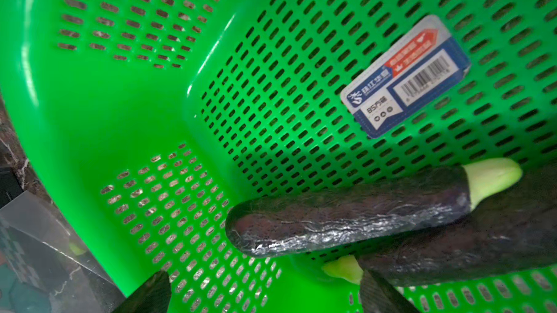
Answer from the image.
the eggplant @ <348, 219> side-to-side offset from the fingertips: 4.8 cm to the right
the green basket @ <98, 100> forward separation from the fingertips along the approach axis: 6.0 cm
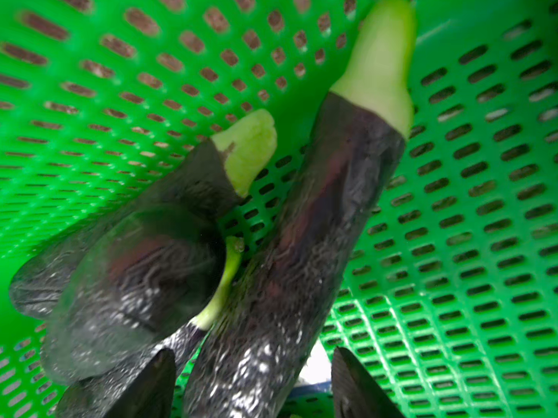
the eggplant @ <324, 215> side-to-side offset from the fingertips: 2.2 cm to the right
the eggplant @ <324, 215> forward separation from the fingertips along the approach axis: 1.0 cm
